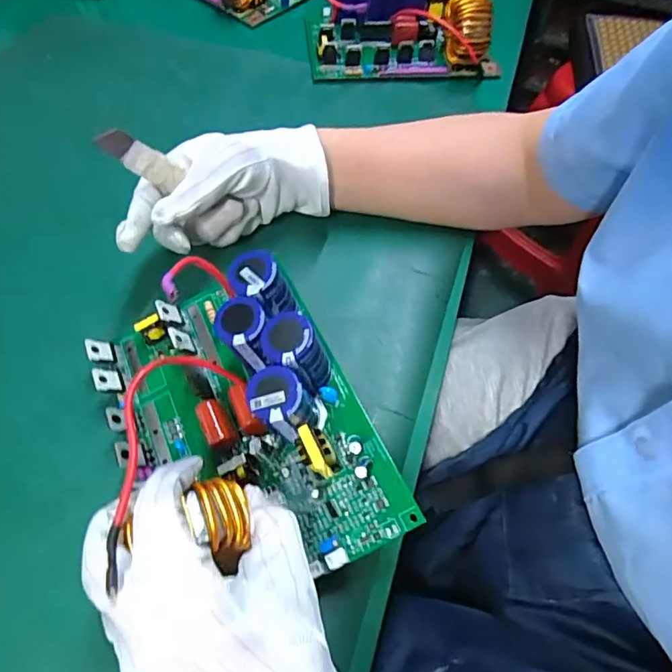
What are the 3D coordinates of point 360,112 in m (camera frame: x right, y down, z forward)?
(0.024, -0.234, 0.553)

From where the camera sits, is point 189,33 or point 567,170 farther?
point 189,33

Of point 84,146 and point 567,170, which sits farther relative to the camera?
point 84,146

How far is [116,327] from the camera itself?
14.50 inches

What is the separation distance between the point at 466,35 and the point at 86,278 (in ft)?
1.396

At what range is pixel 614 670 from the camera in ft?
1.203

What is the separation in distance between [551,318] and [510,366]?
7.0 cm

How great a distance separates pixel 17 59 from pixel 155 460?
49.6 cm

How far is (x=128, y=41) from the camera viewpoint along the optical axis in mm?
550

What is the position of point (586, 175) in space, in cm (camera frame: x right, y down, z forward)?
(16.8, -10.9, 37.2)

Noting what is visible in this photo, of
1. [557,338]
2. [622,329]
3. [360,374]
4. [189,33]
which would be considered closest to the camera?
[622,329]

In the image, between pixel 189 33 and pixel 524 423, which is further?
pixel 189 33

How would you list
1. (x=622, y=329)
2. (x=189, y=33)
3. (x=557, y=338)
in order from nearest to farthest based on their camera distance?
(x=622, y=329)
(x=557, y=338)
(x=189, y=33)

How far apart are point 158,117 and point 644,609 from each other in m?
0.539

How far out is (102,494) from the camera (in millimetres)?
318

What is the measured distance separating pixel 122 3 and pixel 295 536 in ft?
2.103

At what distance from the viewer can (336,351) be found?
37.2 cm

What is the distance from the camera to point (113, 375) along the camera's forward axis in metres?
0.329

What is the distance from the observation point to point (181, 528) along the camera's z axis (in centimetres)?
21.7

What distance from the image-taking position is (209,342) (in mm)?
349

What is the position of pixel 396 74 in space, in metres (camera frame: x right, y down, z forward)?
(0.061, -0.272, 0.551)

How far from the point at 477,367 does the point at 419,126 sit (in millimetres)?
206

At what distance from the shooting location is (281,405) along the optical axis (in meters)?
0.264
